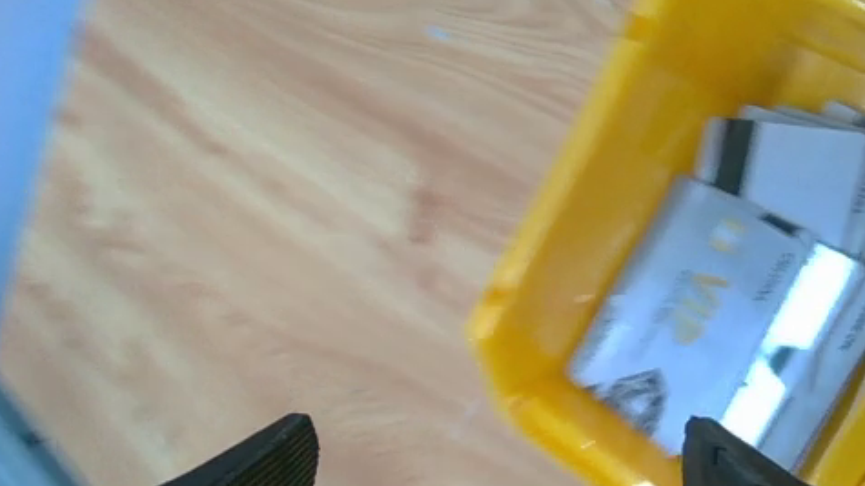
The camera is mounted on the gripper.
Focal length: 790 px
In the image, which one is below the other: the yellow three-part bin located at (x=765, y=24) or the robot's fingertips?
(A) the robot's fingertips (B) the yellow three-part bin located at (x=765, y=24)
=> A
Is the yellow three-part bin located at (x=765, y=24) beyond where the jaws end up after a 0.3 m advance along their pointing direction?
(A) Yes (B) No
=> B
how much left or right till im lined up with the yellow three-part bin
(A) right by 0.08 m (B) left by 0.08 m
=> A
